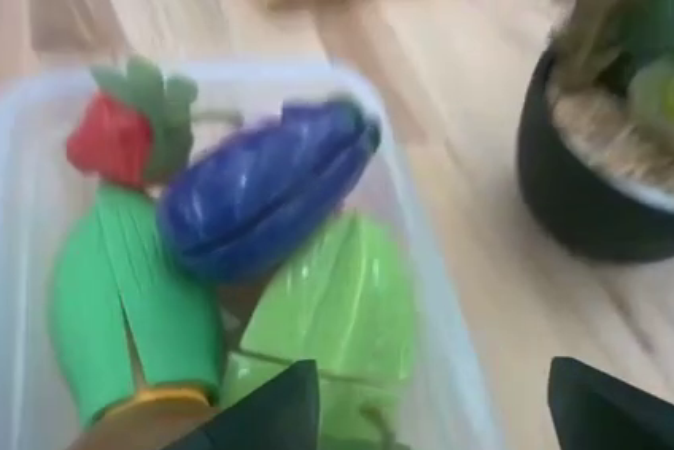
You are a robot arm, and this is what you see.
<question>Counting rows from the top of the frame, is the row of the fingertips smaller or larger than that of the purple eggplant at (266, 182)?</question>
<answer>Larger.</answer>
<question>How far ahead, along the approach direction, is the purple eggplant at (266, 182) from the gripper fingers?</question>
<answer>3.7 centimeters.</answer>
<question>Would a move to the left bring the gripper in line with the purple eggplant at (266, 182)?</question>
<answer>Yes.</answer>
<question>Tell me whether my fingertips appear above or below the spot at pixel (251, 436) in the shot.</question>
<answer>Above.</answer>
